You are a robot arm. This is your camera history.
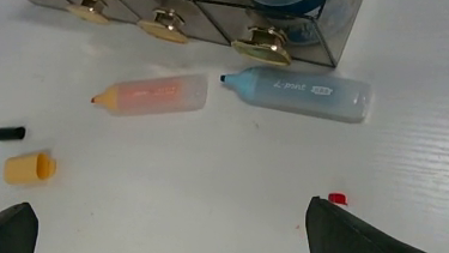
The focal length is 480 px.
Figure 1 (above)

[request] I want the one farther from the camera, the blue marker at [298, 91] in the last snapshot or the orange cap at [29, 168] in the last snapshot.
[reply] The orange cap
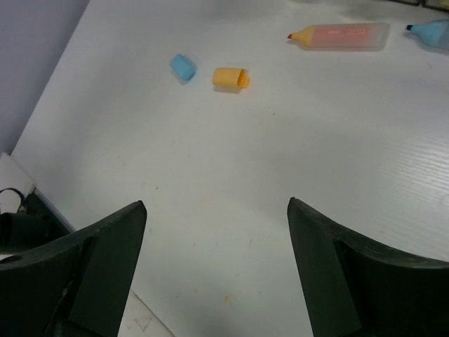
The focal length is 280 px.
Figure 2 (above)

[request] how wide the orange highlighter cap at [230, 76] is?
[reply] Approximately 0.9 inches
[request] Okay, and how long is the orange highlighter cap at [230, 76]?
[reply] Approximately 1.8 inches
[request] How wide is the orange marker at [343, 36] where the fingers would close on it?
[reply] Approximately 1.0 inches
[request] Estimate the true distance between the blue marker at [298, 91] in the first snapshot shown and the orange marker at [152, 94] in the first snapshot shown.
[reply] Approximately 4.4 inches
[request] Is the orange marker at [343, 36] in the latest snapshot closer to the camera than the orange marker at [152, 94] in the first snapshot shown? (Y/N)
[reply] Y
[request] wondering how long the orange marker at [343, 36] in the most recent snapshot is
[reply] Approximately 4.0 inches
